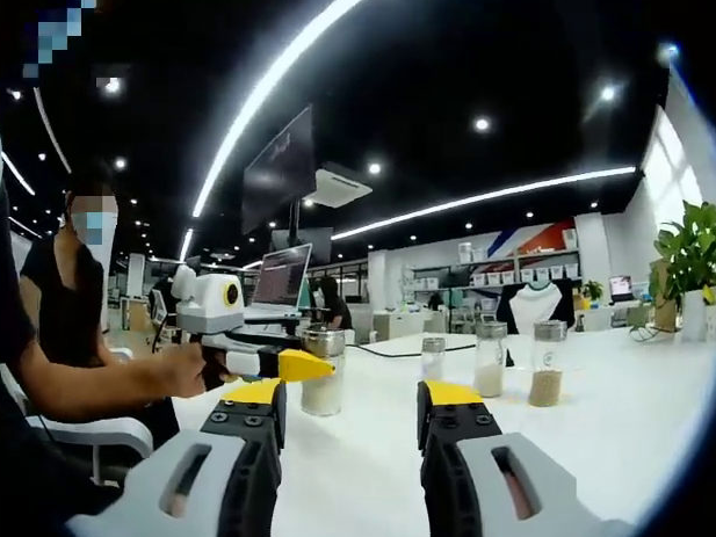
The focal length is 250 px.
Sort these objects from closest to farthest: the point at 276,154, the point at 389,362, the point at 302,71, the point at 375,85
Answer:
the point at 389,362 < the point at 276,154 < the point at 302,71 < the point at 375,85

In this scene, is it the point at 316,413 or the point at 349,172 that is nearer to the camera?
the point at 316,413

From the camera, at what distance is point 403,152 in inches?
120.19

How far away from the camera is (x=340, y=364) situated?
0.719 feet

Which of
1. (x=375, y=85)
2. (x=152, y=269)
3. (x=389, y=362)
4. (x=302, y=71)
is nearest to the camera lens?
(x=389, y=362)

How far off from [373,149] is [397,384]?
10.313 ft

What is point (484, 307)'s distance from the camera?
4.641 metres

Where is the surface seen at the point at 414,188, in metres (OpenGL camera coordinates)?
(0.990, 1.391, -4.032)

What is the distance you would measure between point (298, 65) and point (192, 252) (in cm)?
543.6

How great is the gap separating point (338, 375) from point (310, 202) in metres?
3.850

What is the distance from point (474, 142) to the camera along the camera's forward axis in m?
2.656

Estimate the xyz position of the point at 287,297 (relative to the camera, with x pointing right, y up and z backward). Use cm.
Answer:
(-23.9, -9.8, -80.2)

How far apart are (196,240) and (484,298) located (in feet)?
22.482

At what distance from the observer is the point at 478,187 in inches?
149.34

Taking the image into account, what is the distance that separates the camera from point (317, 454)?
7.48 inches

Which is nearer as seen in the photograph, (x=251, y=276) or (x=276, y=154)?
(x=276, y=154)

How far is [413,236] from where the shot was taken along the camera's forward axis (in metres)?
5.858

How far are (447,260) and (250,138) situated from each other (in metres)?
4.776

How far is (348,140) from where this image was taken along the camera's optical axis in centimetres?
282.4

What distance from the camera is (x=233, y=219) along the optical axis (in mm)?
4962

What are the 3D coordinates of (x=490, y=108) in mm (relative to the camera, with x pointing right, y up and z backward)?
(1481, 1782, -2003)

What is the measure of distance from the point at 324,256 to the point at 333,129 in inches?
65.23

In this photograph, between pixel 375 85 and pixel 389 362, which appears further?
pixel 375 85
